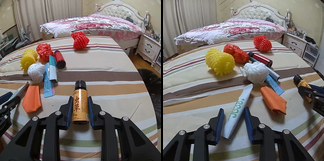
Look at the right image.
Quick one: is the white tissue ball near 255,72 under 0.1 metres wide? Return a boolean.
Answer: True
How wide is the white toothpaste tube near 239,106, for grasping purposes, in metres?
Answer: 0.014 metres.
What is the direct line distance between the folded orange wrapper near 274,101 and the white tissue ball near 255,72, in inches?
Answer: 2.3 inches.
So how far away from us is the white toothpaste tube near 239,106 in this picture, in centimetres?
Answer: 11.7 centimetres.
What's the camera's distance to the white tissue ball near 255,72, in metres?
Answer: 0.137 metres.
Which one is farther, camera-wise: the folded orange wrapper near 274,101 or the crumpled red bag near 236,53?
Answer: The crumpled red bag.
